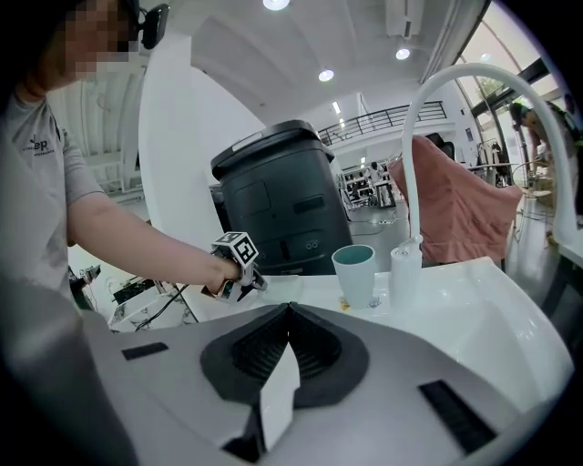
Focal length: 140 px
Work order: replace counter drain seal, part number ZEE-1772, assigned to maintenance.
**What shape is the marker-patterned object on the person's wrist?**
It is shaped like a cube.

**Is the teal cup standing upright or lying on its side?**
Standing upright

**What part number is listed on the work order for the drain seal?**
ZEE-1772

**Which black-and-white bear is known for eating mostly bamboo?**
The giant panda eats mostly bamboo.

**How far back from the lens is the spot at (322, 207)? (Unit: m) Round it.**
0.52

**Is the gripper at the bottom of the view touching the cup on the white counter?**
No, the gripper is not touching the cup.

